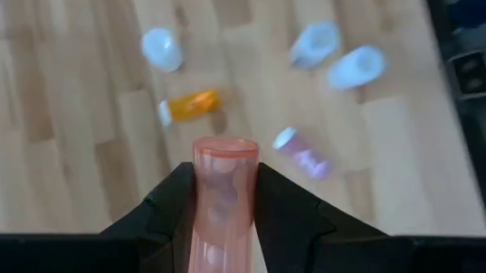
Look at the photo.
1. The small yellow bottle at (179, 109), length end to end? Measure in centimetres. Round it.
About 7 cm.
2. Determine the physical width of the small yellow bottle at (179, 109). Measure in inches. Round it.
About 1 in.
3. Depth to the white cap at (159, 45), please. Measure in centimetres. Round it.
About 28 cm.
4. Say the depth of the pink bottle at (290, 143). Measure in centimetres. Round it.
About 33 cm.
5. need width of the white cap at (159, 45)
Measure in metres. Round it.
About 0.03 m.
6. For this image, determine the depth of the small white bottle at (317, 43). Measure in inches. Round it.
About 11 in.
